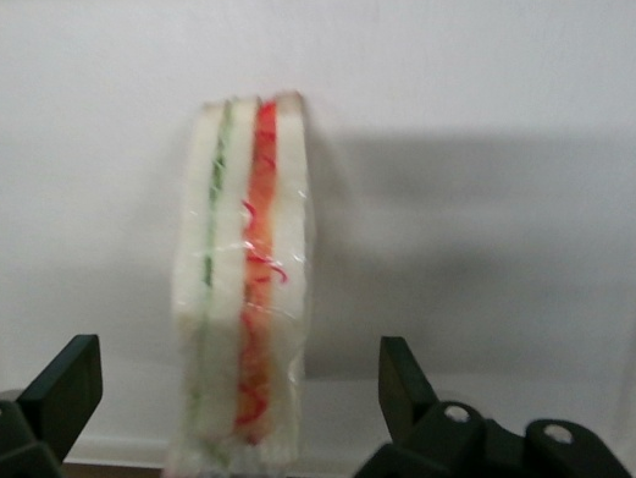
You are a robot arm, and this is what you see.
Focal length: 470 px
fingers to the sandwich seen at (x=247, y=283) how far
Use a full sentence.
Right now, the sandwich seen at (x=247, y=283) is 2.0 centimetres from the gripper tips.
how far the tray seen at (x=473, y=75) from gripper fingers
Use a full sentence.
The gap between the jaw tips and the tray seen at (x=473, y=75) is about 15.0 centimetres.
